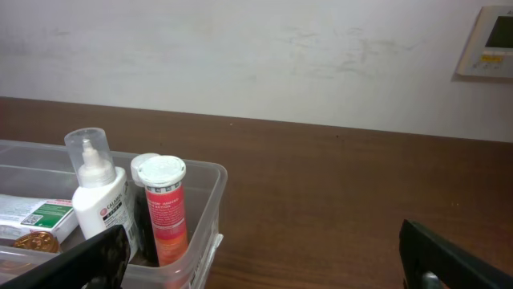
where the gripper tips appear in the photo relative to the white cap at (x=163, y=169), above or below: below
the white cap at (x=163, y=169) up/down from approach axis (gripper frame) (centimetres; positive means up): -2.6
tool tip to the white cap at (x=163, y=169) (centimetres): 11.9
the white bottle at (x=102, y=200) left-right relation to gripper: left
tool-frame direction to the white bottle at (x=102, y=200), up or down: down
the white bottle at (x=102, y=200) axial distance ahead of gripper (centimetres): 11.2
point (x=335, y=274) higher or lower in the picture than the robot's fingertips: lower
